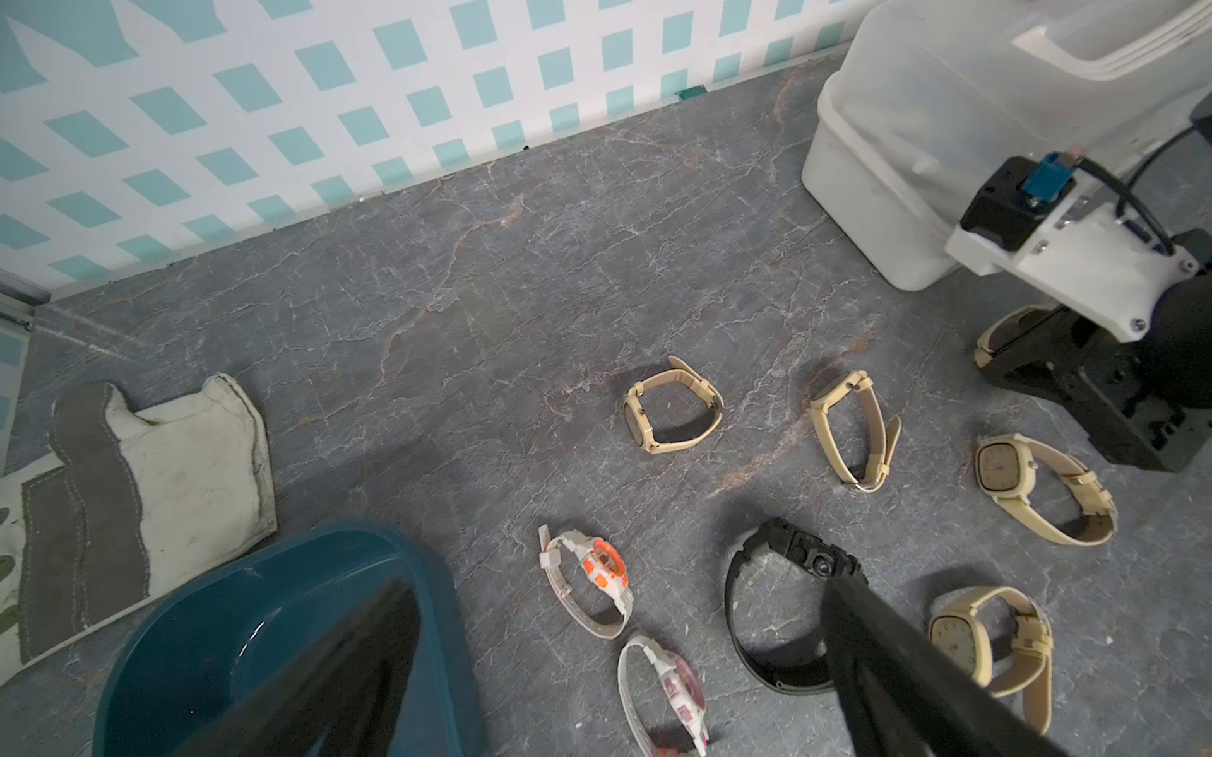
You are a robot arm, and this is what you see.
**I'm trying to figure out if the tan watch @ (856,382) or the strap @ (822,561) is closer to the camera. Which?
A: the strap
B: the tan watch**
A: the strap

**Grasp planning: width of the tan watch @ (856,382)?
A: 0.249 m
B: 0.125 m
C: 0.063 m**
C: 0.063 m

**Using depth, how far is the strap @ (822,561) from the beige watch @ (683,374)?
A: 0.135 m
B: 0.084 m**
A: 0.135 m

